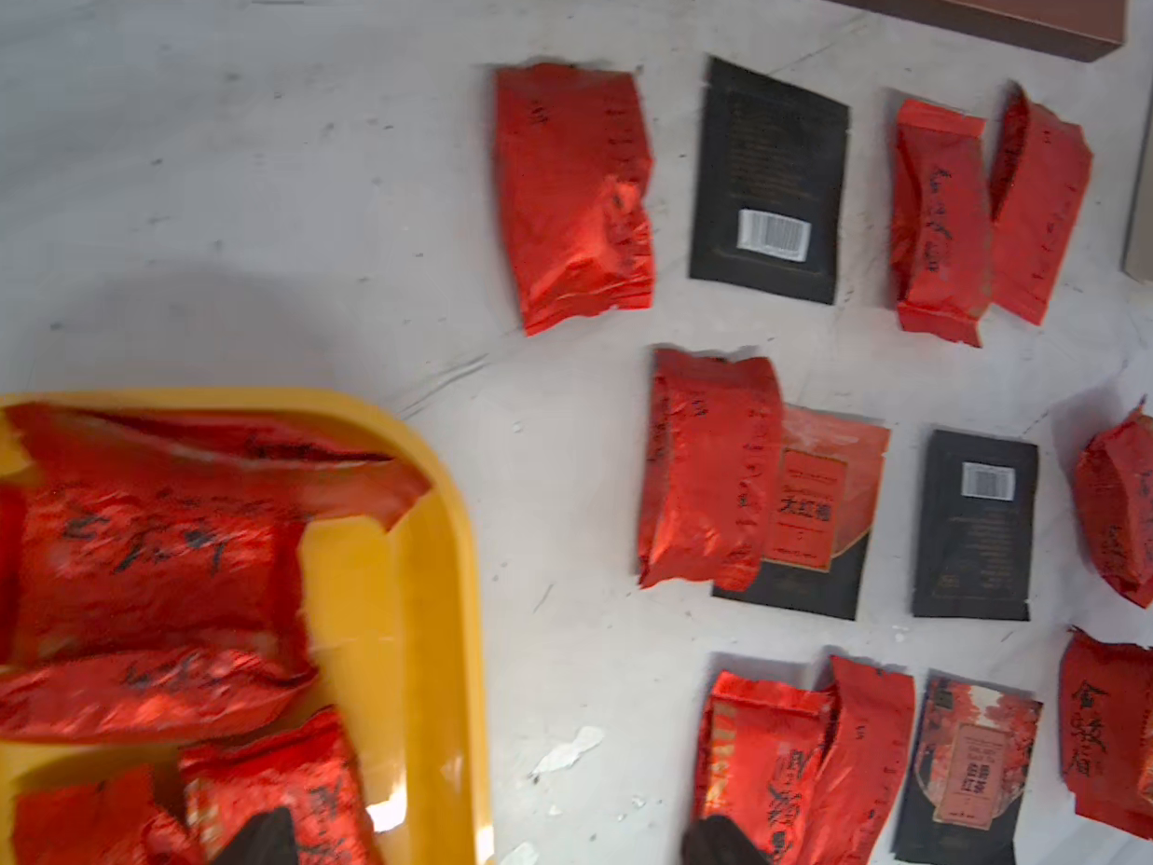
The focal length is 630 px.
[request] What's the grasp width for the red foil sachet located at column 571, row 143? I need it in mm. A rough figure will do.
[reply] 54 mm
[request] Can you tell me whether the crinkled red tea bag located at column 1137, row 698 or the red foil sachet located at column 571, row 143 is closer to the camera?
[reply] The red foil sachet
